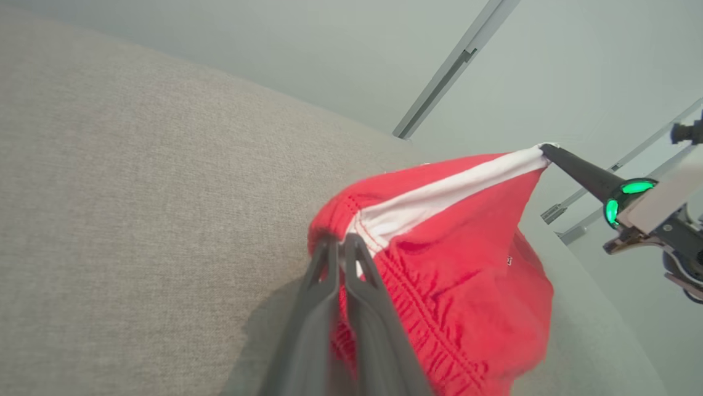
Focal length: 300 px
pixel [538, 79] distance to camera = 80.5 cm
pixel [217, 286] distance to camera = 14.3 cm
pixel [64, 114] distance to camera = 16.5 cm
pixel [188, 161] distance to camera = 18.8 cm
